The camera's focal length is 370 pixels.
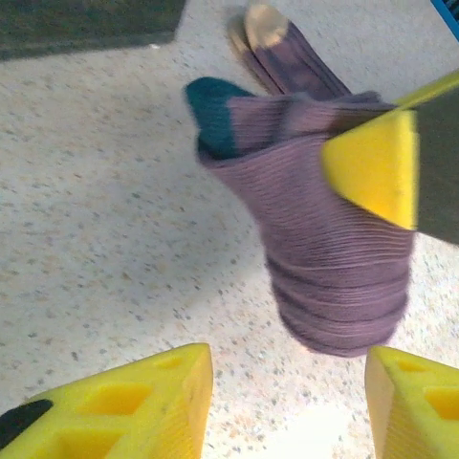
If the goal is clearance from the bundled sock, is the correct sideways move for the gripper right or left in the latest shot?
Left

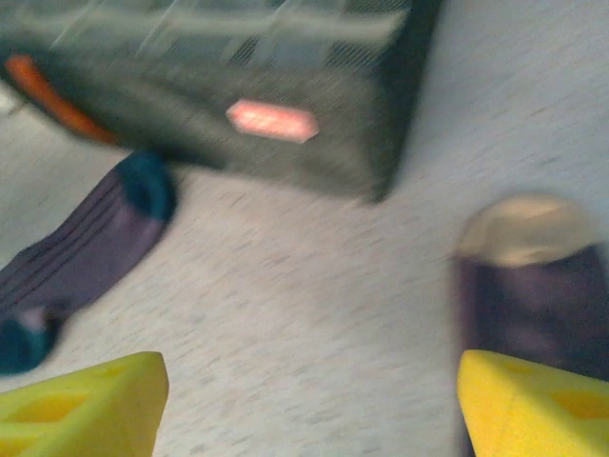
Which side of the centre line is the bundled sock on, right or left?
Left

